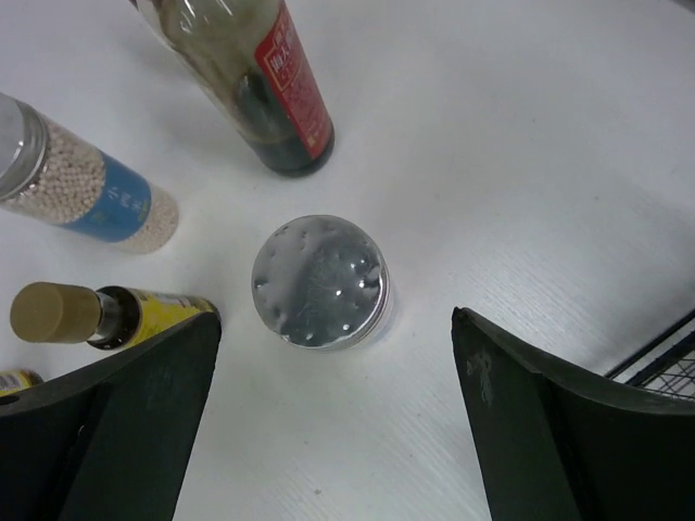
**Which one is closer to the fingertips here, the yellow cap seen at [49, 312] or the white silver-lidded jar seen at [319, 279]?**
the white silver-lidded jar

